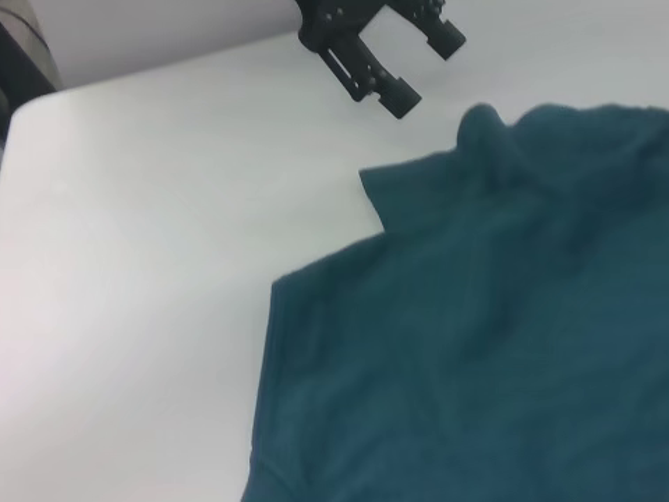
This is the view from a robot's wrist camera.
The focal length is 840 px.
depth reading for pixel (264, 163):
0.587 m
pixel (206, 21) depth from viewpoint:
0.769 m
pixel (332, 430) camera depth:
0.384 m
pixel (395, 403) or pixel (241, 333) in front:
Pixel (395, 403)
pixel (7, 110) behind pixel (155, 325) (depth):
1.237 m
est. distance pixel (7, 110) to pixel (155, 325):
1.394 m
